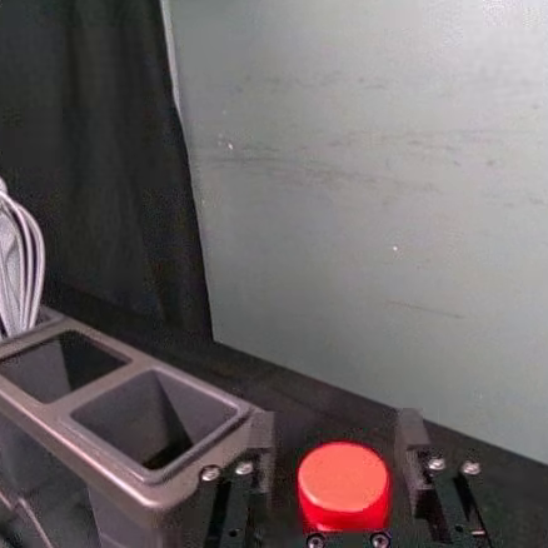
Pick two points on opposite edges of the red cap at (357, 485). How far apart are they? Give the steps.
Actual size ≈ 3.0 cm
Endpoints: (297, 490), (390, 483)
Size in the image = √((390 − 297)² + (490 − 483)²) = 93 px
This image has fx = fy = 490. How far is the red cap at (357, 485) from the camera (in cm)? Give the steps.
Depth = focal length × actual size / size in the image = 490 × 3.0 / 93 = 15.8 cm
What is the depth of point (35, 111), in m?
0.798
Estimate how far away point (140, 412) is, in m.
0.232
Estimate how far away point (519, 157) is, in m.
0.603
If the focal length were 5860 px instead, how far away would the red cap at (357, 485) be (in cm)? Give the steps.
Depth = focal length × actual size / size in the image = 5860 × 3.0 / 93 = 189.0 cm
